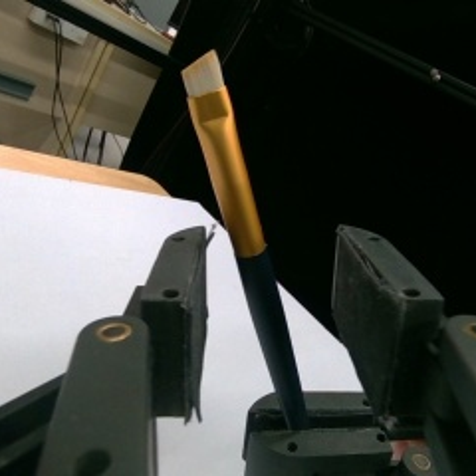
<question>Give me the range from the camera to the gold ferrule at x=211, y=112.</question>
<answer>approx. 3.2 inches</answer>
